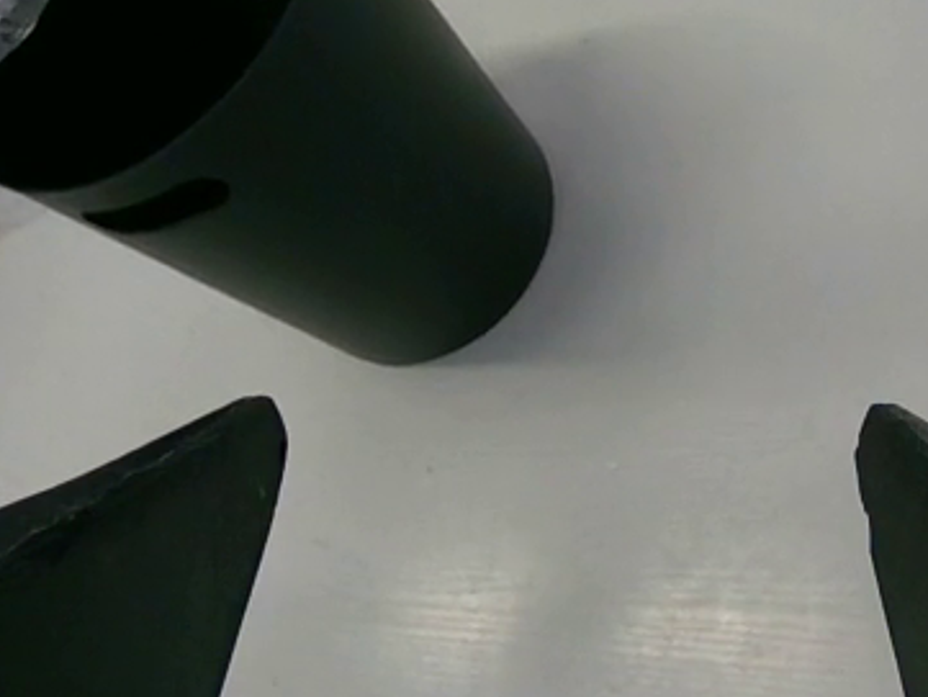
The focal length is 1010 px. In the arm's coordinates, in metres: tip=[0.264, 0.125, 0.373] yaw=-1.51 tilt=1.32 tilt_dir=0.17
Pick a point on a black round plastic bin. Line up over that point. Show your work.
Black round plastic bin: at (286, 132)
Spot straight below the gripper: (899, 649)
Offset right in the image ≈ -0.179 m
Offset up in the image ≈ 0.173 m
Image right, in the arm's axes = (cos(yaw), sin(yaw)) = (cos(-1.51), sin(-1.51)) = (0.061, -0.998)
Image up, in the arm's axes = (-sin(yaw), cos(yaw)) = (0.998, 0.061)
Move = offset right · image right + offset up · image up = -0.179 · (0.061, -0.998) + 0.173 · (0.998, 0.061) = (0.162, 0.189) m
New position = tip + move = (0.264, 0.125) + (0.162, 0.189) = (0.426, 0.314) m
Distance to move = √(0.162² + 0.189²) = 0.249 m
Lined up already (within 0.02 m)? 0.249 ≥ 0.02, so no
